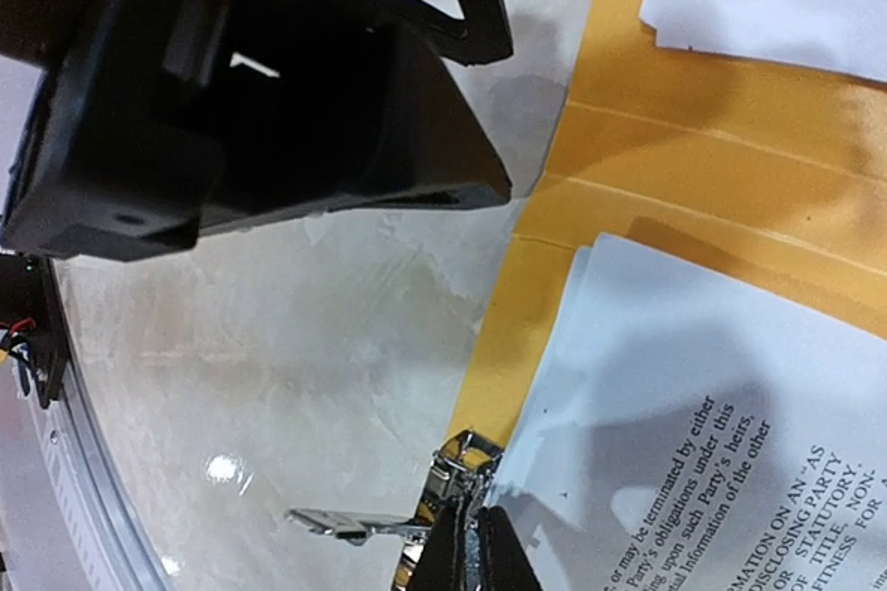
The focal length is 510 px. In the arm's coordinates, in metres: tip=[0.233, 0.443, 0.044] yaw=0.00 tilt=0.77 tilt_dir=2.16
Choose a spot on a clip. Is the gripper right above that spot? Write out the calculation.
Clip: at (455, 482)
Where the gripper would land: (517, 500)
Offset right in the image: about -0.017 m
Offset up in the image: about 0.003 m
Image right, in the arm's axes = (cos(yaw), sin(yaw)) = (cos(0.00), sin(0.00)) = (1.000, 0.000)
Image up, in the arm's axes = (-sin(yaw), cos(yaw)) = (0.000, 1.000)
Move = offset right * image right + offset up * image up = -0.017 * (1.000, 0.000) + 0.003 * (0.000, 1.000) = (-0.017, 0.003) m
Target = tip + move = (0.233, 0.443) + (-0.017, 0.003) = (0.216, 0.446) m
Distance to move = sqrt((-0.017)^2 + 0.003^2) = 0.017 m
Lined up (within 0.02 m)? 0.017 < 0.02, so yes
